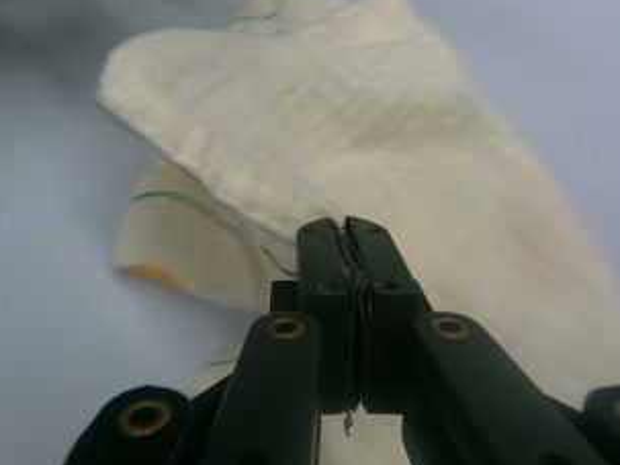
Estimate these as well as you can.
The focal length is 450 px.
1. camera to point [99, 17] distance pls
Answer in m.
0.233m, roughly.
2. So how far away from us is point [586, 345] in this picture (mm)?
Depth: 152mm.
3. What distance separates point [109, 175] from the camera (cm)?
I'd say 18.5cm.
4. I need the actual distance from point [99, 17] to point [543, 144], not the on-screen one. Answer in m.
It comes to 0.233m.
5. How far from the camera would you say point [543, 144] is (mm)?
Looks like 203mm.
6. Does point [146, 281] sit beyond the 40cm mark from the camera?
No.
